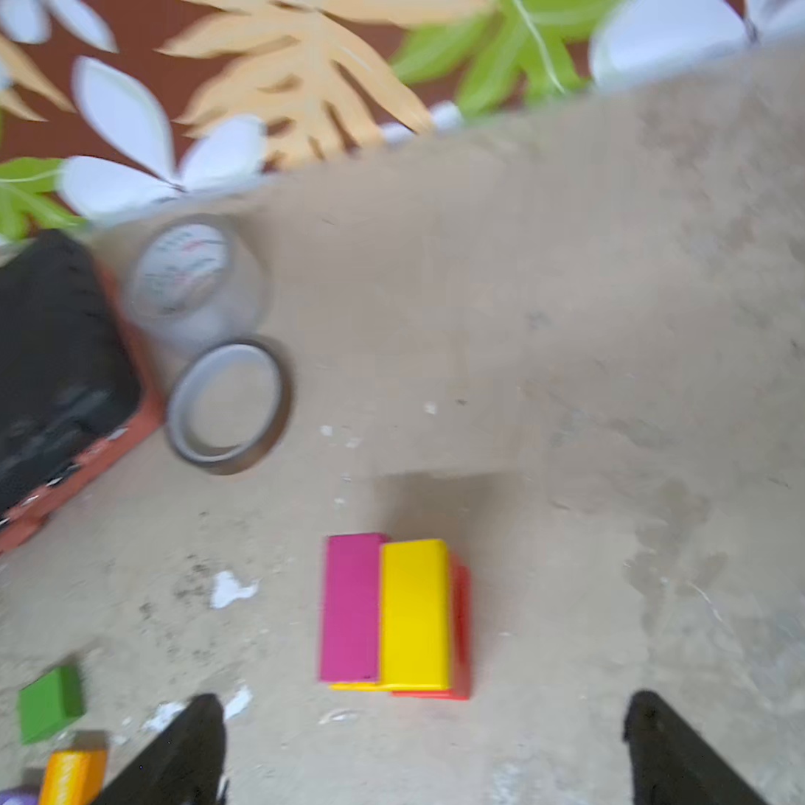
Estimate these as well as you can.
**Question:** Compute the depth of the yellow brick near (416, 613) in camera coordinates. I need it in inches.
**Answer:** 8.5 inches

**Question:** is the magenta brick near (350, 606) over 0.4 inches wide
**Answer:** yes

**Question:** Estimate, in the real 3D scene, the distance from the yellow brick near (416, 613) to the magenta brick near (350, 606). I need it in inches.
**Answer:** 1.2 inches

